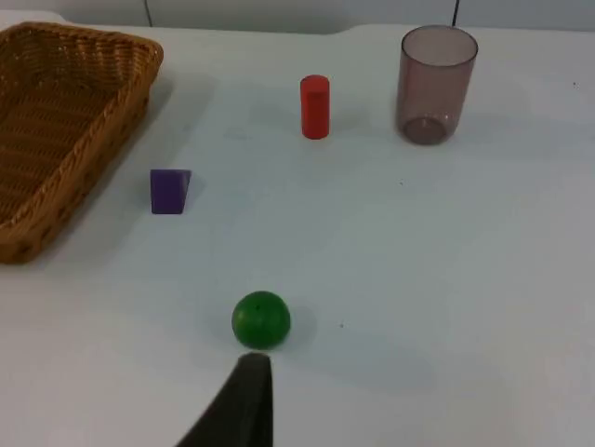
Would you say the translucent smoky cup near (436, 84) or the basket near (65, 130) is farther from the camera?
basket
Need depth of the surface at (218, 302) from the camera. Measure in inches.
18
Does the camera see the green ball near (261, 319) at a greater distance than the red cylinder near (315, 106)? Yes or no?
No.
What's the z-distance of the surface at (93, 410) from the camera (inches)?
16
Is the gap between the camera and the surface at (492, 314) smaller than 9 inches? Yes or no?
No.
